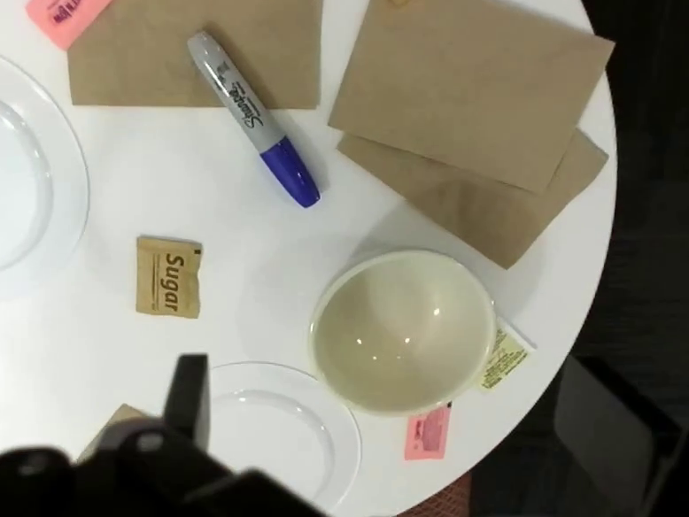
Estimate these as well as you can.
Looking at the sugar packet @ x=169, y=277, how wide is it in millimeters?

Best guess: 46 mm.

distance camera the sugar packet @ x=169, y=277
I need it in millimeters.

Its depth is about 493 mm.

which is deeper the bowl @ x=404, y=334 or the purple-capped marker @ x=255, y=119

The bowl is more distant.

